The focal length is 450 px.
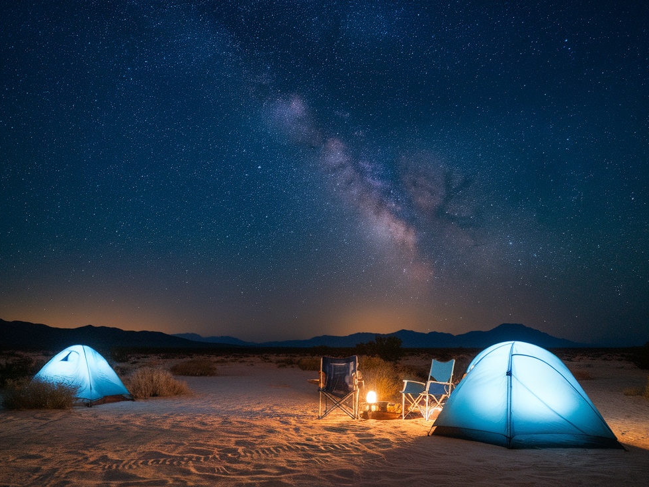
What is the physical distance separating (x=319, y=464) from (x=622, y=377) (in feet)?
65.0

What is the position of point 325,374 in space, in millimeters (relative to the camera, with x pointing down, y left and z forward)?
(2624, -22, 8931)

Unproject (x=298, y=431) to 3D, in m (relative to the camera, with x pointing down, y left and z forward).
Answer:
(2.97, 0.42, 7.06)

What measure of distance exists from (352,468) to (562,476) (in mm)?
2229

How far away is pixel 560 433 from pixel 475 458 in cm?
166

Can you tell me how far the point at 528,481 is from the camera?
4.54 meters

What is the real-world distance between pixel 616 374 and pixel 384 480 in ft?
72.1

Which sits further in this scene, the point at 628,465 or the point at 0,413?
the point at 0,413

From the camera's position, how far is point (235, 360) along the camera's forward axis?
33221 mm

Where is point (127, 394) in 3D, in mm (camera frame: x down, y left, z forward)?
(3587, 4650, 10556)

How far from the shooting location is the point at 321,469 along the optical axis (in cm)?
481

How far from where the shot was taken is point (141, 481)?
14.0 ft

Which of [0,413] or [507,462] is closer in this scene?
[507,462]

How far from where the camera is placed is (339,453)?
554 cm

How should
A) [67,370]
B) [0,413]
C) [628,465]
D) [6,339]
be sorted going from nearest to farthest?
[628,465] → [0,413] → [67,370] → [6,339]

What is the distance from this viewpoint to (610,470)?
5.04 meters

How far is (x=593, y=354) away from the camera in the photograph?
154 feet

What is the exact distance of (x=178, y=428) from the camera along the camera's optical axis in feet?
23.0

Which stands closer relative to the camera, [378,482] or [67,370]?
[378,482]

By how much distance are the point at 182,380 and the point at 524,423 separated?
11374 millimetres

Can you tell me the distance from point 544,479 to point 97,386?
9065 millimetres

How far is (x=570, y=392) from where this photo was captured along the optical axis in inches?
257

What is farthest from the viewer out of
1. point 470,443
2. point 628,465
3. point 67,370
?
point 67,370
